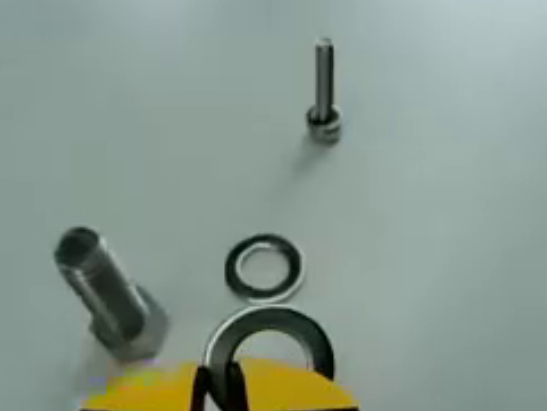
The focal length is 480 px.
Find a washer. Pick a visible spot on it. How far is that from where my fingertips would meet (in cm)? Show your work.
Where the fingertips would meet: at (200, 333), depth ≈ 12.4 cm
Washer: at (266, 241), depth ≈ 22.3 cm
Ahead = object depth - fingertip depth = 22.3 - 12.4 = 9.9 cm
Right of the fingertips ≈ 3.0 cm
Down from the fingertips ≈ -0.6 cm
Straight-line distance = √(ahead² + right² + down²) = √(9.9² + 3.0² + (-0.6)²) = 10.4 cm
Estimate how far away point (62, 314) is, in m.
0.210
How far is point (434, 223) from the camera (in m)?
0.215
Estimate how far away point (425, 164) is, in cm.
24.1
